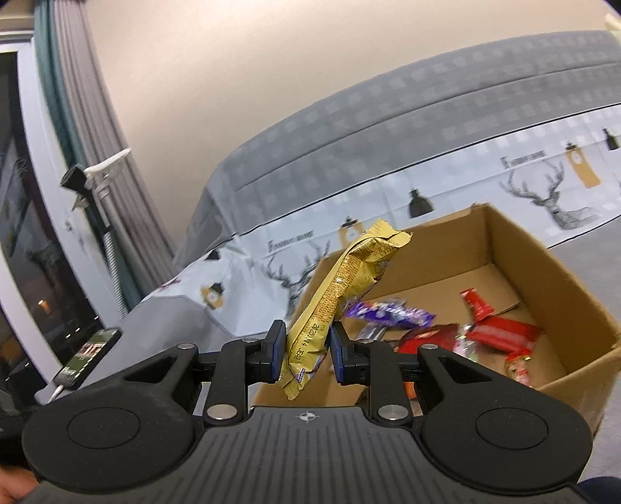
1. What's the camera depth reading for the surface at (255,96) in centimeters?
86.0
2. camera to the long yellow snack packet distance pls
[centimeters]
11.8
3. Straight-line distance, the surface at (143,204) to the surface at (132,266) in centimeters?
31.9
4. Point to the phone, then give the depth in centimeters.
(87,358), 37.4 cm
